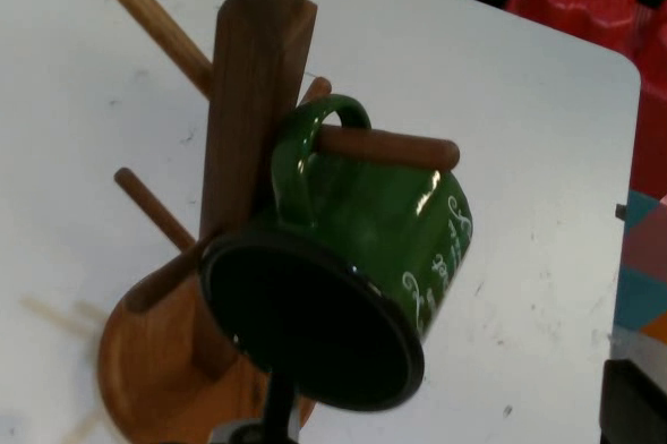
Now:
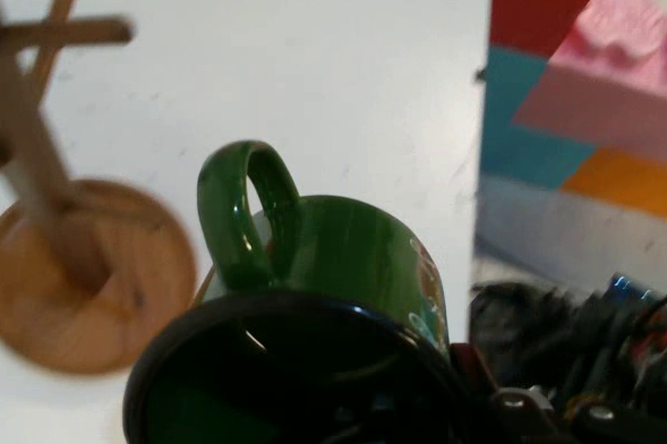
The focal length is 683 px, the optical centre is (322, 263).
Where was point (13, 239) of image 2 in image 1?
[141, 312]
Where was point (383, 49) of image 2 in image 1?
[523, 171]
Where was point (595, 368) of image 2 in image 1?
out of view
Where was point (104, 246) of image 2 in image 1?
hidden
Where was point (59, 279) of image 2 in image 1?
[181, 361]
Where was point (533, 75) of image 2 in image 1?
[639, 214]
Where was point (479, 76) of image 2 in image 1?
[621, 213]
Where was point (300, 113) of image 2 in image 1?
hidden
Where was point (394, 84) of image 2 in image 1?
[532, 208]
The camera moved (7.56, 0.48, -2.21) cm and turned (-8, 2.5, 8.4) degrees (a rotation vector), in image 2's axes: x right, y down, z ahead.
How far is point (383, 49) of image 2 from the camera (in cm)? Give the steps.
Match in image 1: (523, 171)
Lens distortion: small
Corrected for the turn = (523, 171) rotated by (8, -2.5, -8.4) degrees = (474, 46)
Parallax in x = 474 - 383 = 91 px
Pixels from centre = 474 - 322 = 152 px
Depth = (focal length · move right - pixels from centre · move ahead) / parallax = (683 · 7.56 - 152 · (-2.21)) / 91 = (5163.48 - (-335.92)) / 91 = 5499.4 / 91 = 60.4 cm
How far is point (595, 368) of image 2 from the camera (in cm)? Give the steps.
Match in image 1: out of view, so can't triangulate
Depth by eye ≈ 85.0 cm
